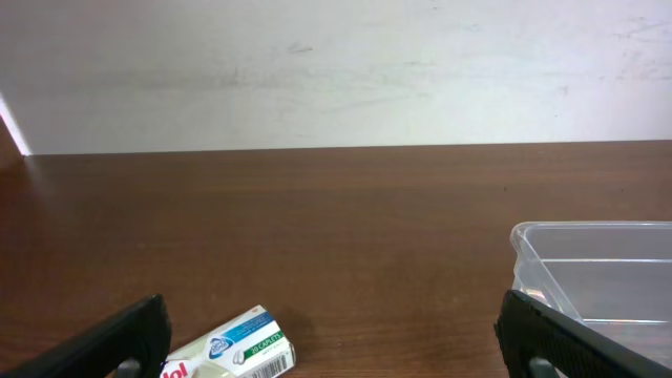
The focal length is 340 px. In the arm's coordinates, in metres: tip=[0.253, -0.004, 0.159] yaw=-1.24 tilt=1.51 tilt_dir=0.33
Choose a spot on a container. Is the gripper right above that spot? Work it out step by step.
Container: at (593, 267)
Where the gripper would land: below the image
Error right in the image: about 0.199 m
Error up in the image: about 0.134 m
Image right, in the arm's axes = (cos(yaw), sin(yaw)) = (cos(-1.24), sin(-1.24)) = (0.325, -0.946)
Image up, in the arm's axes = (-sin(yaw), cos(yaw)) = (0.946, 0.325)
Move = error right * image right + error up * image up = 0.199 * (0.325, -0.946) + 0.134 * (0.946, 0.325) = (0.191, -0.145) m
New position = tip + move = (0.253, -0.004) + (0.191, -0.145) = (0.444, -0.149) m
Length of the move = sqrt(0.191^2 + (-0.145)^2) = 0.240 m
Lined up (within 0.02 m)? 0.240 >= 0.02, so no
